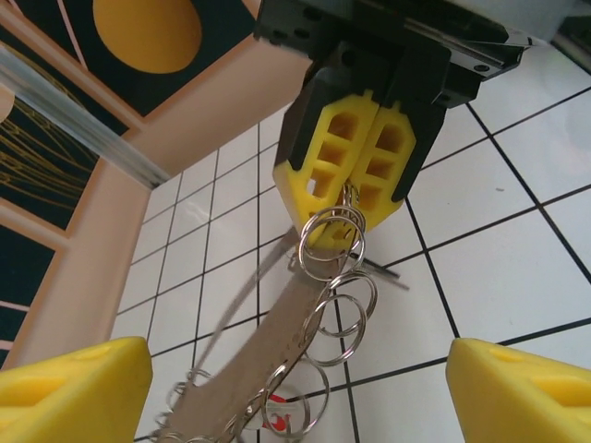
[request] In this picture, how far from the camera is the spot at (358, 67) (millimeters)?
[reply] About 131 millimeters.
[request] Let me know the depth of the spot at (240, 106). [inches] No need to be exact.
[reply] It's roughly 29 inches from the lens.
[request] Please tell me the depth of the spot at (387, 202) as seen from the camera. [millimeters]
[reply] The depth is 150 millimeters.
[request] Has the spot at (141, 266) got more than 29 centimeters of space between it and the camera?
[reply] yes
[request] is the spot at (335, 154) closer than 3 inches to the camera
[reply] no
